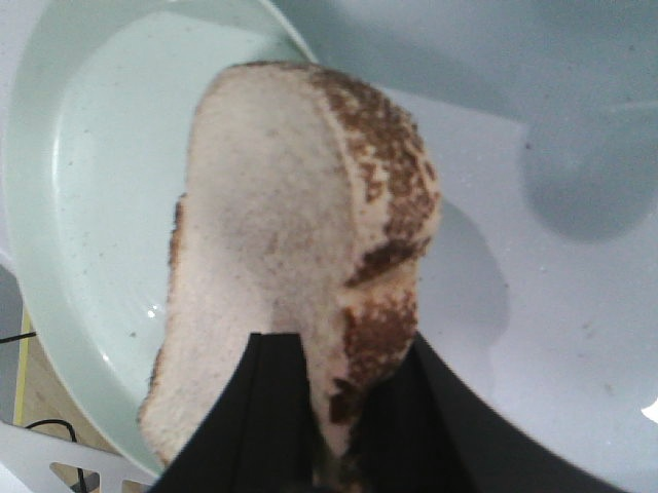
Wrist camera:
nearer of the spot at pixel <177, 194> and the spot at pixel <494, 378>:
spot at pixel <494, 378>
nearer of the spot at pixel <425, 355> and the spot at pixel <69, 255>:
spot at pixel <425, 355>
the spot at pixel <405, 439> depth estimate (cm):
7.9
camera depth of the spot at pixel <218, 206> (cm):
13.1
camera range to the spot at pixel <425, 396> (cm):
8.5
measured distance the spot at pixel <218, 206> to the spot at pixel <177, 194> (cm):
6.9
